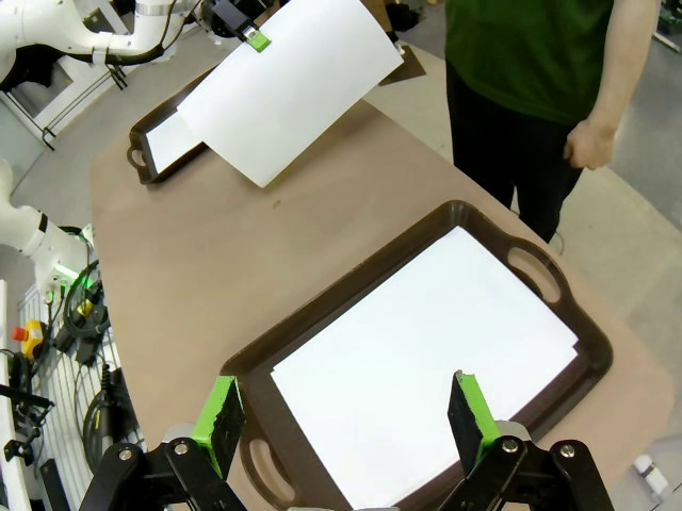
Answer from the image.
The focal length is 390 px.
Input: How far does point x=539, y=386 sit from point x=141, y=289 in centimeters?
Output: around 61.0cm
Input: How far does point x=577, y=188 sit from point x=65, y=404 in centimeters?
Output: around 188.8cm
Input: How far does point x=580, y=130 sit from point x=655, y=154 in centimeters?
Output: around 135.8cm
Input: farther from camera: point x=577, y=188 than point x=580, y=130?
Output: yes
Input: I want to know how far point x=539, y=386 is from the camera. (in centimeters)
Output: around 35.9cm
Input: delta depth point x=655, y=154 vs point x=65, y=404 in centimeters?
Output: around 61.5cm
Input: How far is point x=496, y=365 from me, looking through this camera in centimeters?
Output: around 38.4cm
Input: Estimate the distance between the camera and point x=141, y=289. (in centimeters)
Output: around 59.8cm
